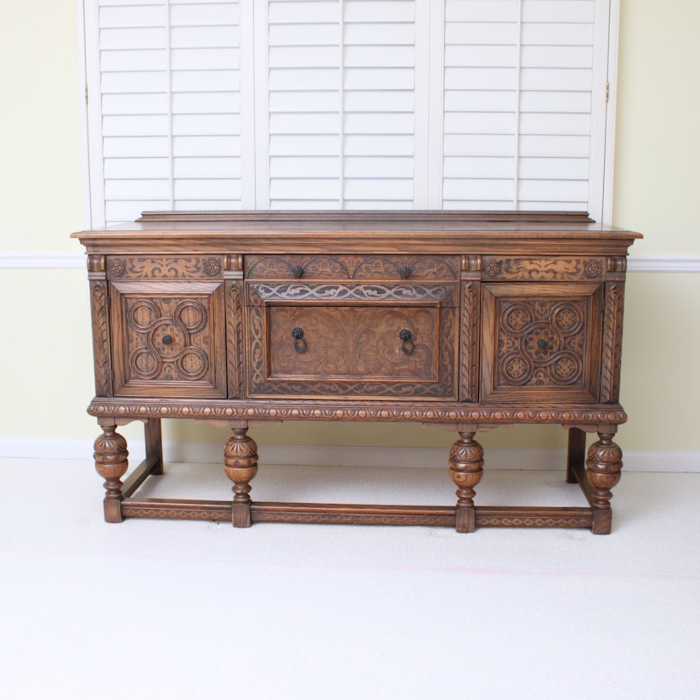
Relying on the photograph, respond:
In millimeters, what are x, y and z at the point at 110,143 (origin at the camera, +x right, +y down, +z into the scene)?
(-828, -713, 2981)

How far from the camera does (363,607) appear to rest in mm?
2087

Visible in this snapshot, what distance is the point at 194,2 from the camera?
2873mm

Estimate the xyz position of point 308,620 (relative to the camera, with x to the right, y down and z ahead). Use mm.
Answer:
(-98, 641, 2026)

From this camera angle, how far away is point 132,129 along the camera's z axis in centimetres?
296

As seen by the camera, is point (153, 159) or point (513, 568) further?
point (153, 159)

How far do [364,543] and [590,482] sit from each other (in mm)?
697

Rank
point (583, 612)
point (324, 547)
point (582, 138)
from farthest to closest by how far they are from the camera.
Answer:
point (582, 138) → point (324, 547) → point (583, 612)

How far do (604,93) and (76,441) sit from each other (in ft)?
7.35

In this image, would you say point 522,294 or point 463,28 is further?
point 463,28

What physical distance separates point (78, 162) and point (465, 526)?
182cm

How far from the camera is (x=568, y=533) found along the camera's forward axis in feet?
8.32

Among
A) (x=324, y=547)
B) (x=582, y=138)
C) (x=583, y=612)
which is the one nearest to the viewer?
(x=583, y=612)

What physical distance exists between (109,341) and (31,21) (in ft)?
4.16

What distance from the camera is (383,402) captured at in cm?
248

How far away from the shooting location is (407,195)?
2.91 m

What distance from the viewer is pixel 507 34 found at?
2.82 m

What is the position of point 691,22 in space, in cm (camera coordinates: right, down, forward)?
(113, -108, 283)

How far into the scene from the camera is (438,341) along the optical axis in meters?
2.44

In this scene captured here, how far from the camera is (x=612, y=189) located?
9.49ft

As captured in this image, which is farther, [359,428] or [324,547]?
[359,428]

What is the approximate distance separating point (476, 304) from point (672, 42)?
1221mm

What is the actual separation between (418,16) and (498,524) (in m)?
1.65
